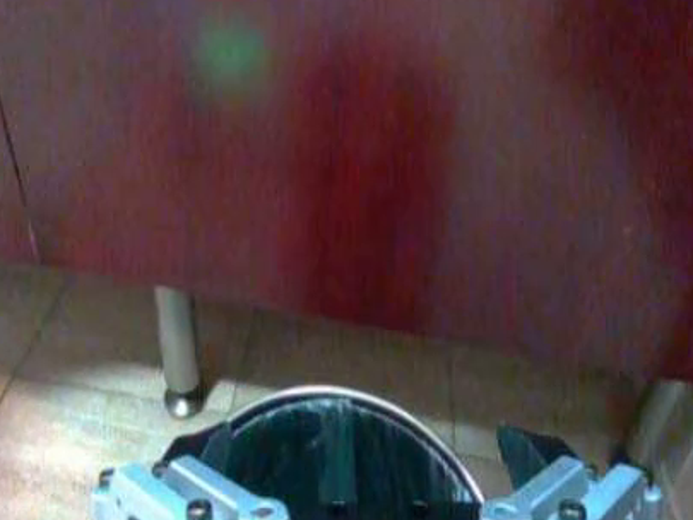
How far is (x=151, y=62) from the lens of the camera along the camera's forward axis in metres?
0.46

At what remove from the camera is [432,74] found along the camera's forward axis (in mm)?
438

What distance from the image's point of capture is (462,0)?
16.16 inches

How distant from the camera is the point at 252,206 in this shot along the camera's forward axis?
0.51 meters

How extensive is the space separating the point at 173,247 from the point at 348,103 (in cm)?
20.8

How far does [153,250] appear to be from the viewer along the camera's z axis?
54.4 cm

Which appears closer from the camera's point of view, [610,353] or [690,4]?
[690,4]

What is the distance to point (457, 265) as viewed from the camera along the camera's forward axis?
516 mm

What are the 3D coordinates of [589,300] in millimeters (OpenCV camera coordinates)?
(225, 28, 520)

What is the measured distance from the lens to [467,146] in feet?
1.51

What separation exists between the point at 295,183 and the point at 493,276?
0.19m

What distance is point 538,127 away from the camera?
0.45 m

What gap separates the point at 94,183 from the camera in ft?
1.69

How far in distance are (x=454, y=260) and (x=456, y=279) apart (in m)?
0.02

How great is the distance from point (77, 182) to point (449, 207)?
343 mm

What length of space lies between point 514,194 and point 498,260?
0.05 meters

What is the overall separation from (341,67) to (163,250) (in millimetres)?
228

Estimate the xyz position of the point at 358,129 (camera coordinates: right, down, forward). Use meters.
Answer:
(0.010, -0.082, 0.465)

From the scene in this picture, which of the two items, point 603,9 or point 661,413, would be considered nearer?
point 603,9

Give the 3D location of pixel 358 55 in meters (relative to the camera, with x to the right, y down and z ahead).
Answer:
(0.009, -0.120, 0.437)

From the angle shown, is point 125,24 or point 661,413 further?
point 661,413
